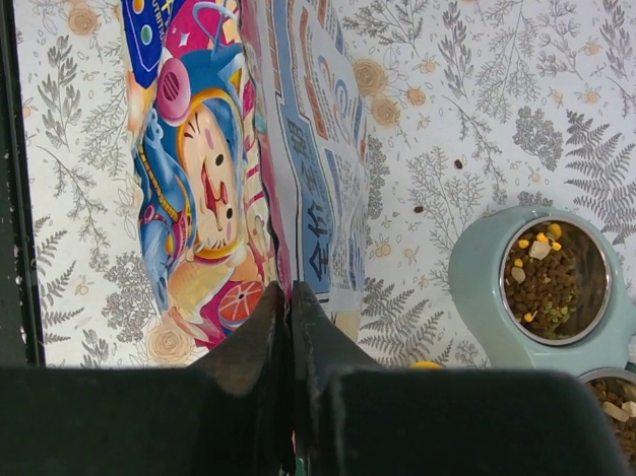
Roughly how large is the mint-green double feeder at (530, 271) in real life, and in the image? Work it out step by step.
Real size ~ 16.4 cm
Edges: (499, 212), (584, 373)
Size in pixels = sqrt((584 - 499)**2 + (373 - 212)**2) = 182 px
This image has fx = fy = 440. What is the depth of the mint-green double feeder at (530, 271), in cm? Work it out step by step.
Depth = focal length * real size / size in pixels = 440 * 16.4 / 182 = 39.6 cm
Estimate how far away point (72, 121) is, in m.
0.41
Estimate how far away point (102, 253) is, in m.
0.40
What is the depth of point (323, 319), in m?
0.11
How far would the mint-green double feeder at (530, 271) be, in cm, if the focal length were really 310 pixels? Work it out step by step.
Depth = focal length * real size / size in pixels = 310 * 16.4 / 182 = 27.9 cm
